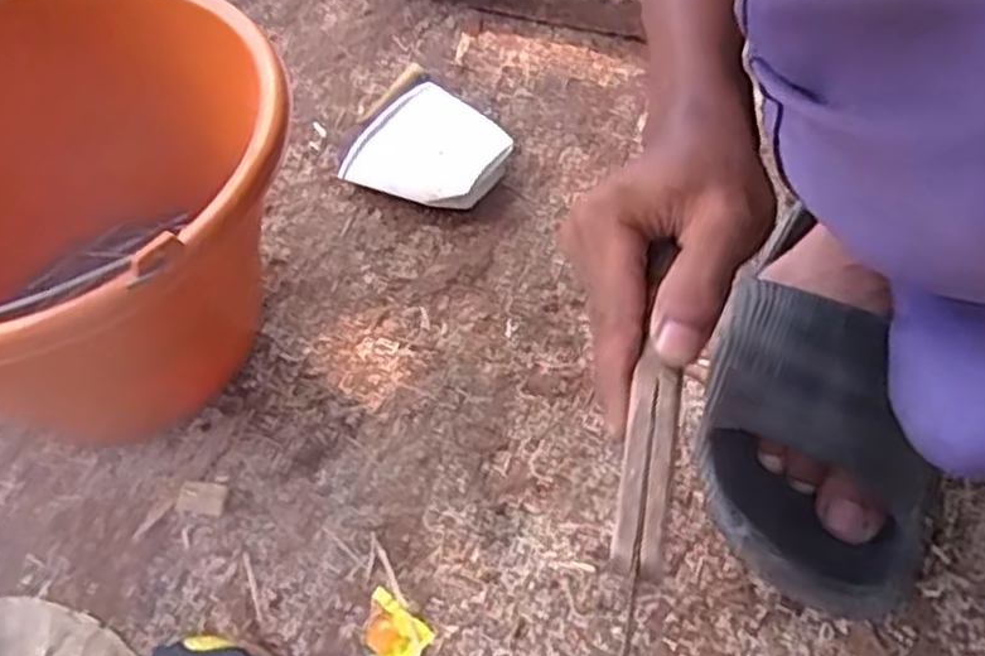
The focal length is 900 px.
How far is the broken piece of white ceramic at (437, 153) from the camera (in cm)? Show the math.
Edges: (371, 120), (486, 194)
Actual size ≈ 9.4 cm
Size in pixels = √((486 − 371)² + (194 − 120)²) = 137 px
Depth = focal length × actual size / size in pixels = 900 × 9.4 / 137 = 61.8 cm
